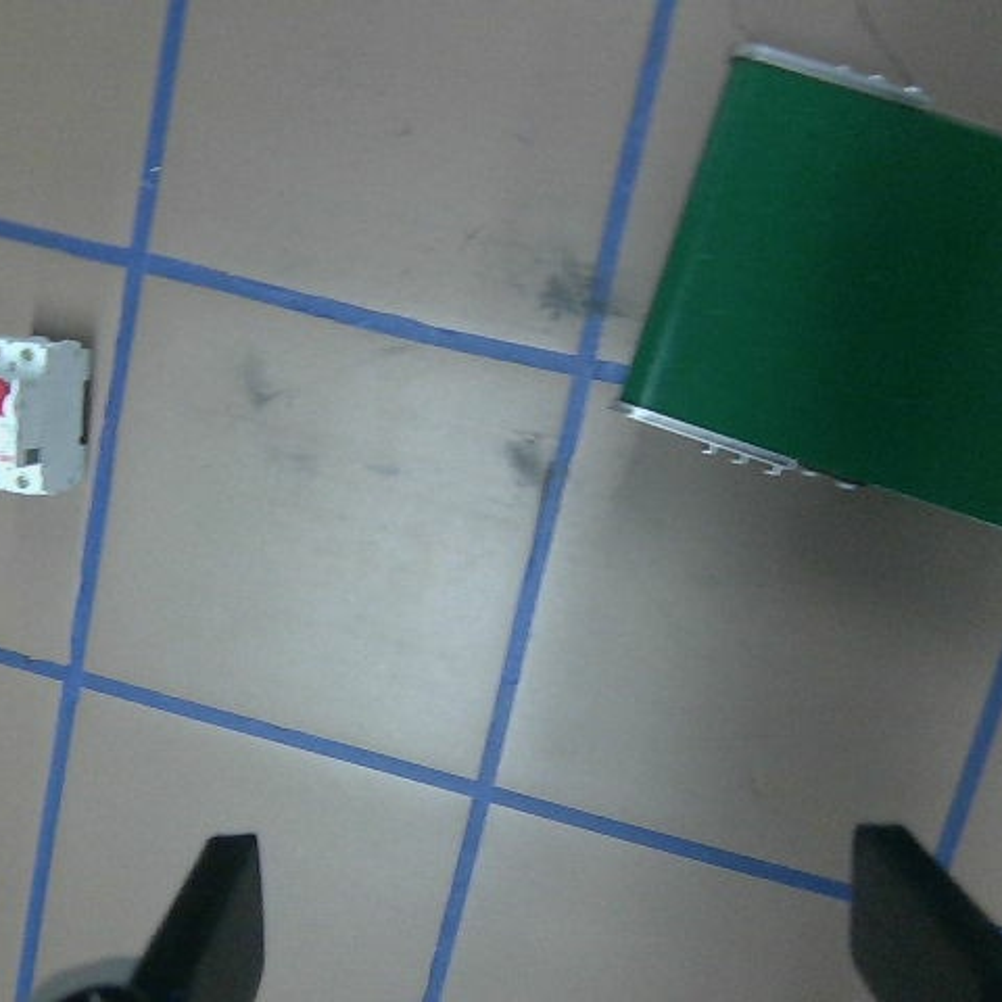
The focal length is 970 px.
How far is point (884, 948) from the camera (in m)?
0.134
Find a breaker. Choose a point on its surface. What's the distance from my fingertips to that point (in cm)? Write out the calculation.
Where the fingertips would meet: at (547, 851), depth ~ 16.0 cm
Breaker: at (19, 414), depth ~ 47.3 cm
Forward = object depth - fingertip depth = 47.3 - 16.0 = 31.3 cm
Right of the fingertips ~ -23.6 cm
Down from the fingertips ~ -10.0 cm
Straight-line distance = sqrt(forward**2 + right**2 + down**2) = sqrt(31.3**2 + (-23.6)**2 + (-10.0)**2) = 40.5 cm
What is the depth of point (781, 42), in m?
0.460
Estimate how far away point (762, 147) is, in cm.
40.2
